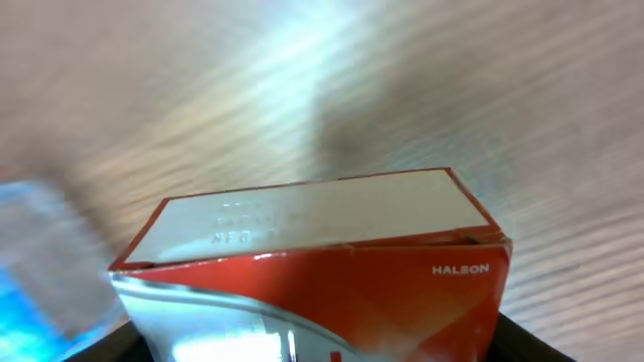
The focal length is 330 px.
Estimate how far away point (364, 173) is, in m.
0.18
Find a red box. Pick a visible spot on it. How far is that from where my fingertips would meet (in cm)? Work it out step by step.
Where the fingertips would meet: pixel (318, 299), depth ≈ 9.5 cm
Red box: pixel (332, 272), depth ≈ 5.7 cm
Forward = object depth - fingertip depth = 5.7 - 9.5 = -3.8 cm
Right of the fingertips ≈ 0.3 cm
Down from the fingertips ≈ -1.9 cm
Distance = √(forward² + right² + down²) = √((-3.8)² + 0.3² + (-1.9)²) = 4.3 cm
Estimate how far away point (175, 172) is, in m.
0.20
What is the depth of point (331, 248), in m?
0.06
